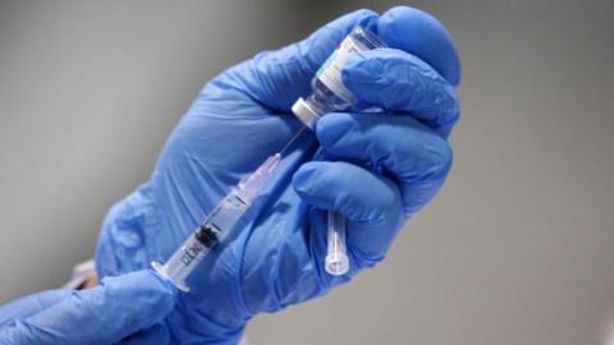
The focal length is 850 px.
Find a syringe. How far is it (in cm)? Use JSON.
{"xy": [216, 225], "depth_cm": 32.6}
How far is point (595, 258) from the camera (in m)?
0.364
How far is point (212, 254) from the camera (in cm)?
32.6
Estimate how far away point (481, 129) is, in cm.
40.1
